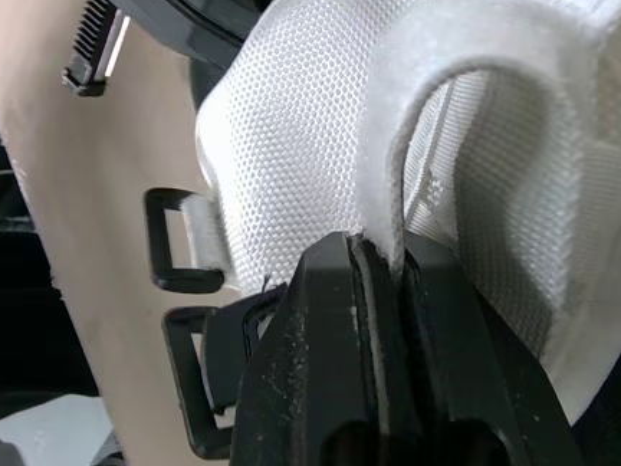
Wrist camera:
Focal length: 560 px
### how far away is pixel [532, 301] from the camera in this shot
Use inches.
roughly 3.3 in

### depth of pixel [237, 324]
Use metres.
roughly 0.116 m

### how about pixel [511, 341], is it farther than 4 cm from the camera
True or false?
true

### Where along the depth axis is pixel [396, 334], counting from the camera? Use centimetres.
roughly 6.8 cm

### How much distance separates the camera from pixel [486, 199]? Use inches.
roughly 3.4 in

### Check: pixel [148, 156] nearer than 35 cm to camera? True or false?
true

